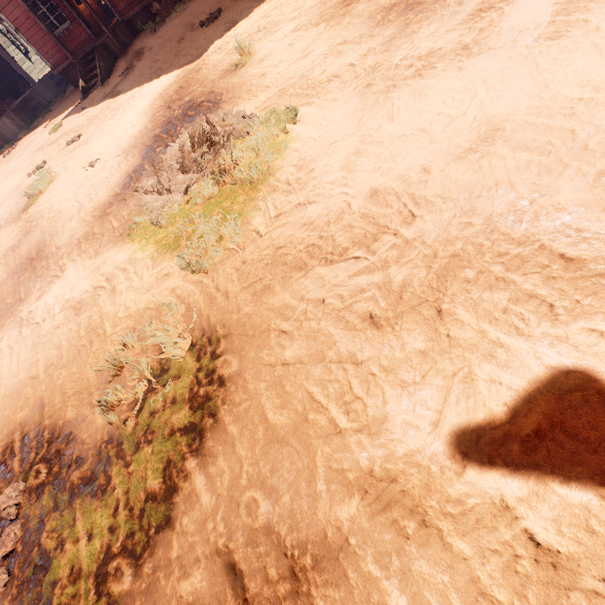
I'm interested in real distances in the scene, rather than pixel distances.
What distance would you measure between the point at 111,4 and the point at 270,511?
63.0 feet

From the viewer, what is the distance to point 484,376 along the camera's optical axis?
1604 mm

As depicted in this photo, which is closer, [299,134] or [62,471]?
[62,471]

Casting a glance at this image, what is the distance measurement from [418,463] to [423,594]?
0.50 m

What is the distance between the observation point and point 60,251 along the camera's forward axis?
5079 mm

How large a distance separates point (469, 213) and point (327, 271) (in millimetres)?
1078

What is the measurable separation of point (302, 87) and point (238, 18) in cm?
600

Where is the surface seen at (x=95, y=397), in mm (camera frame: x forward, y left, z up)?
(2880, 1907, -878)

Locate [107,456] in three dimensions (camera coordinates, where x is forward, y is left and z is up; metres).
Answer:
(2.46, 1.53, -1.21)

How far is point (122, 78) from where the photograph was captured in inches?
445

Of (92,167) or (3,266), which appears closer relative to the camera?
(3,266)

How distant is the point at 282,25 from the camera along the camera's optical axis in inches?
241

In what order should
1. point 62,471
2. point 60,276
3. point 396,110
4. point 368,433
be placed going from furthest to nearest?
point 60,276 → point 396,110 → point 62,471 → point 368,433

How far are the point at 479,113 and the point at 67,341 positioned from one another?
15.7 feet

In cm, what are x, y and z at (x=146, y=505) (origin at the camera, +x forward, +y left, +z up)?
(208, 104, -136)

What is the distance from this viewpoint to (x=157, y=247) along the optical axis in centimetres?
377

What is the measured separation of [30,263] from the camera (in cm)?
547

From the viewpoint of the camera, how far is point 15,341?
425 cm

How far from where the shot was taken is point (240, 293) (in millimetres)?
2765

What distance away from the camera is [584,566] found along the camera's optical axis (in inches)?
45.3

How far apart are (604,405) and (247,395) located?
1916 mm

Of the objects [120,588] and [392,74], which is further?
[392,74]

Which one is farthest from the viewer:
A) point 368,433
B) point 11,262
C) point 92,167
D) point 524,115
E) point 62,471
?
point 92,167
